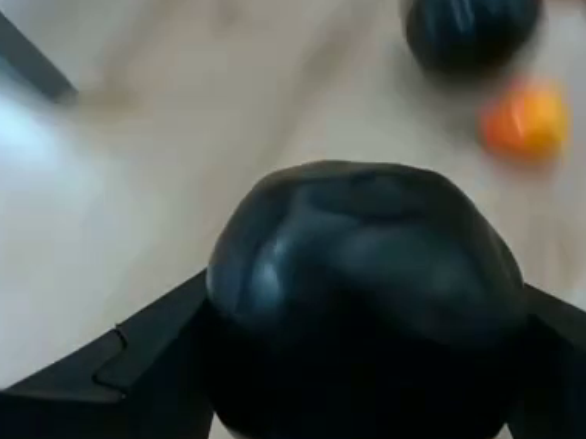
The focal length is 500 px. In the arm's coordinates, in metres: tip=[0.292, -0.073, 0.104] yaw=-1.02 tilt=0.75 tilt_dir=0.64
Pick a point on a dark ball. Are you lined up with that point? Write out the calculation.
Dark ball: pixel (359, 311)
Where the gripper would land, going straight down: (352, 288)
Gap right in the image ≈ 0.000 m
Gap up in the image ≈ -0.012 m
Image right, in the arm's axes = (cos(yaw), sin(yaw)) = (cos(-1.02), sin(-1.02)) = (0.523, -0.852)
Image up, in the arm's axes = (-sin(yaw), cos(yaw)) = (0.852, 0.523)
Move = gap right · image right + gap up · image up = 0.000 · (0.523, -0.852) + (-0.012) · (0.852, 0.523) = (-0.010, -0.006) m
Target = tip + move = (0.292, -0.073) + (-0.010, -0.006) = (0.282, -0.079) m
Distance to move = √((-0.010)² + (-0.006)²) = 0.012 m
Lined up (within 0.02 m)? 0.012 < 0.02, so yes
